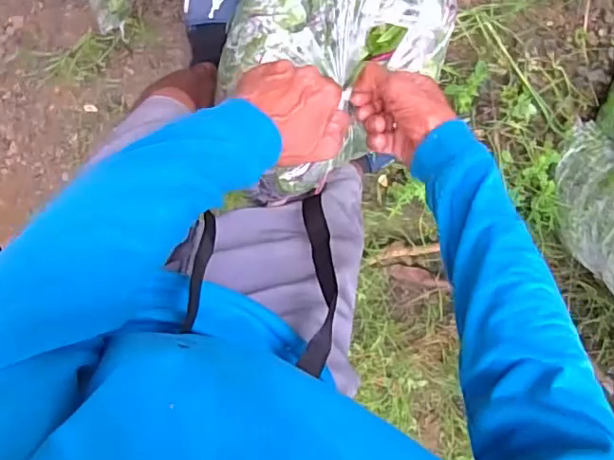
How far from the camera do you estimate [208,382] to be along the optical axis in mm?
278

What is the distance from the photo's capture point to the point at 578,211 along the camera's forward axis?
45.17 inches

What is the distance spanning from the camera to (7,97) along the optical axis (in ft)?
3.62

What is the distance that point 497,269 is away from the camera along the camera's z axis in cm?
41.2

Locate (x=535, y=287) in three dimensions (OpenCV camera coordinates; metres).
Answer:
(0.164, 0.039, 0.394)

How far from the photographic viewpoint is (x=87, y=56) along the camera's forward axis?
104.0 centimetres

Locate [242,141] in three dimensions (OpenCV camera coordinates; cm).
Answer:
(-4.8, -6.7, 43.3)

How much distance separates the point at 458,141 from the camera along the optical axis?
46.1 centimetres

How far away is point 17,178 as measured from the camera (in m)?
1.19

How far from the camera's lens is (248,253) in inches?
22.09

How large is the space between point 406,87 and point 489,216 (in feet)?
0.44

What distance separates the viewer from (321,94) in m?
0.49

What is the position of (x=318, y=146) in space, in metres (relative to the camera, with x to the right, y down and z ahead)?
(0.009, -0.071, 0.491)
